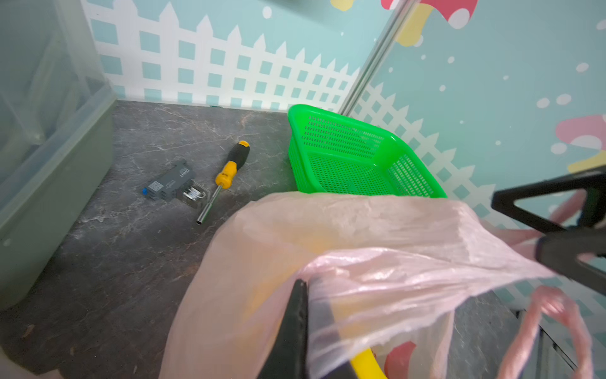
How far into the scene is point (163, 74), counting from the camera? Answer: 0.437 m.
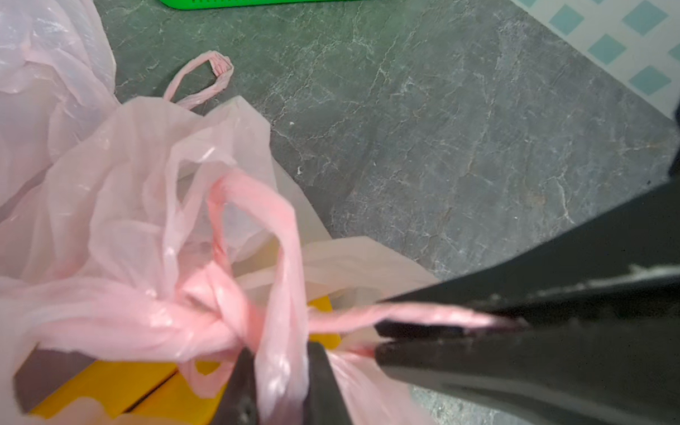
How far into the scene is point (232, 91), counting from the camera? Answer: 0.345 m.
